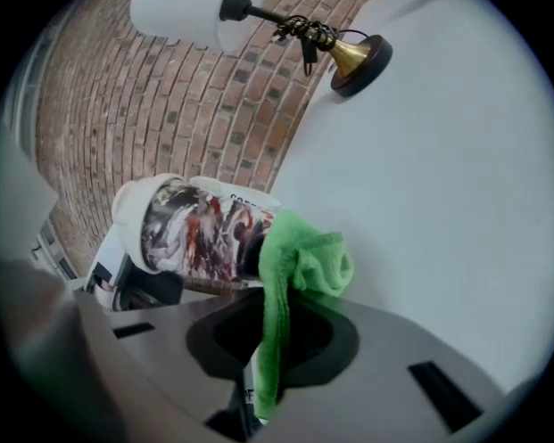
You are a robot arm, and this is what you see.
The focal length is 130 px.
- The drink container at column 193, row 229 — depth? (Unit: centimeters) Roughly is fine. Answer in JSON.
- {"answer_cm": 8}
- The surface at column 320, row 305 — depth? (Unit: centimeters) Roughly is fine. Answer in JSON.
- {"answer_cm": 7}
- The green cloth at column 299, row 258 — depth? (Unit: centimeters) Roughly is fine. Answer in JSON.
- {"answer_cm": 10}
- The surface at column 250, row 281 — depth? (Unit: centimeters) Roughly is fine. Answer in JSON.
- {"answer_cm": 11}
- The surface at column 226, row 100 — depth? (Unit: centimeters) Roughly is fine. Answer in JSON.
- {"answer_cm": 32}
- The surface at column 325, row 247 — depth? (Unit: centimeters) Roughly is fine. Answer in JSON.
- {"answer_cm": 10}
